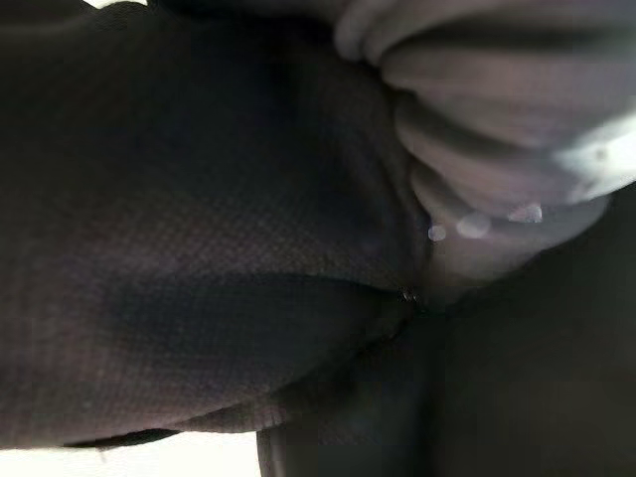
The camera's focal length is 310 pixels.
Query: From the camera, how far is the spot at pixel (292, 38)? Measure in centimeters.
Result: 6.5 cm
Query: what is distance of the spot at pixel (57, 423) to the camera
Measure in centimeters.
Result: 6.2 cm
Query: Estimate the camera's range to the spot at pixel (108, 290). Measure in centimeters.
Result: 5.7 cm
Query: What is the depth value of the spot at pixel (145, 333)? Measure in centimeters.
Result: 6.0 cm
Query: If I'm looking through this camera, how far away is the spot at pixel (572, 183)? Measure in centimeters.
Result: 6.1 cm
Query: I want to know how far the spot at pixel (238, 123) is from the camera. Measure in centimeters.
Result: 6.3 cm
Query: How far does the camera sit from the spot at pixel (238, 39)? Measure in centimeters.
Result: 6.4 cm
